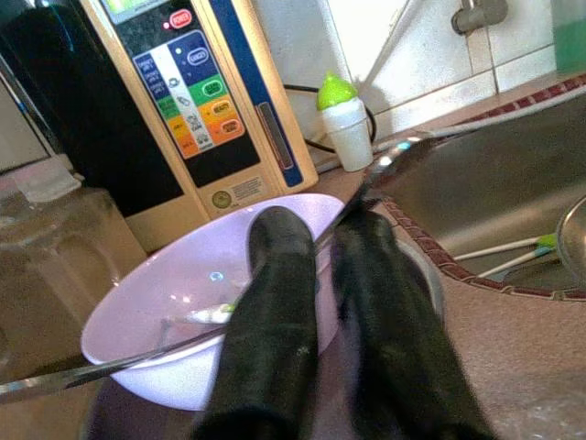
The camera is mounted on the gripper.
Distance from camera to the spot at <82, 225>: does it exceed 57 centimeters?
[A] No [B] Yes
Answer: [A] No
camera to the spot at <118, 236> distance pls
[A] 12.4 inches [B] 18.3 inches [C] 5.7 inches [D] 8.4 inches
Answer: [A] 12.4 inches
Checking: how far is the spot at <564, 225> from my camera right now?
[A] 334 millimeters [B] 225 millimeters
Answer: [A] 334 millimeters
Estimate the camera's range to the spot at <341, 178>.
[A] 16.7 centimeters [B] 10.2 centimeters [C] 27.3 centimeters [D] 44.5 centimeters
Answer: [D] 44.5 centimeters
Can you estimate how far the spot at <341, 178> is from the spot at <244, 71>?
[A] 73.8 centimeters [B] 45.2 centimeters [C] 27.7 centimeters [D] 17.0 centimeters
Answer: [D] 17.0 centimeters
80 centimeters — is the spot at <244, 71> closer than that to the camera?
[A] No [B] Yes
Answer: [B] Yes
